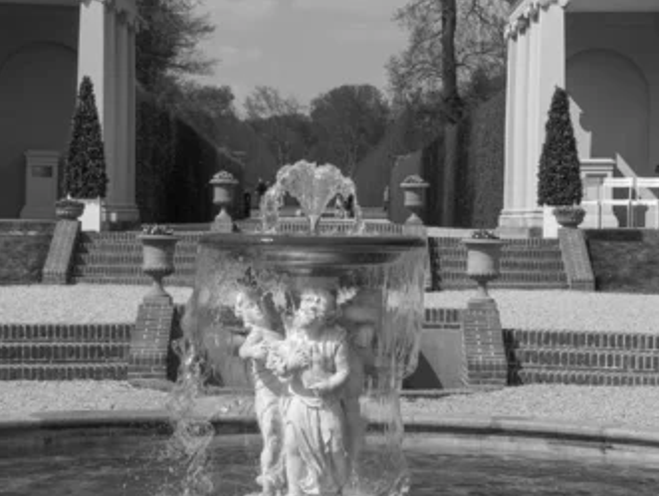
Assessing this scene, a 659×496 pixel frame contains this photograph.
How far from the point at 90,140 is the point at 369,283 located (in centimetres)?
1895

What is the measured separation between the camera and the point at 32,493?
9.99 m

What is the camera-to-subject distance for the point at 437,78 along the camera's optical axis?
197 ft

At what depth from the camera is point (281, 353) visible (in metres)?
8.73

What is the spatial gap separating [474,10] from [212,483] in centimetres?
4416

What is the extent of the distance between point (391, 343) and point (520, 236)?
21206 mm

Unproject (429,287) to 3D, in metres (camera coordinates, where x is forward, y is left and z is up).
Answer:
(22.92, -1.52, -0.61)

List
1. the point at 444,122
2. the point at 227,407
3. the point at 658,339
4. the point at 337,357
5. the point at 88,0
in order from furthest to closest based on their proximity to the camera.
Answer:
the point at 444,122
the point at 88,0
the point at 658,339
the point at 227,407
the point at 337,357

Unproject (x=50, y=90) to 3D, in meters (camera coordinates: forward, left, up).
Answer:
(33.73, 6.30, 3.55)

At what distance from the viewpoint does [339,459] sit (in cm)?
886

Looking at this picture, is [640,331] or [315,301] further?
[640,331]

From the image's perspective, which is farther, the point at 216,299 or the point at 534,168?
the point at 534,168

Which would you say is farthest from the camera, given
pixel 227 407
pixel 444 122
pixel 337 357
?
pixel 444 122

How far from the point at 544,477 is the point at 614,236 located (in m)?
15.8

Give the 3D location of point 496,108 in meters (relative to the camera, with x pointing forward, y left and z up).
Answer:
(36.82, -4.09, 3.41)

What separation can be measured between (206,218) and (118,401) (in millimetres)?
38451

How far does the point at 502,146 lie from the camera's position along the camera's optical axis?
3564 centimetres

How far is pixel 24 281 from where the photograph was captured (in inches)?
920

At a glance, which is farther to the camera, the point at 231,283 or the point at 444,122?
the point at 444,122

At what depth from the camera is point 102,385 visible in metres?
15.6

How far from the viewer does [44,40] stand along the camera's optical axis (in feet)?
110

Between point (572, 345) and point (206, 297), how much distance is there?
26.4ft

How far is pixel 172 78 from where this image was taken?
216 ft
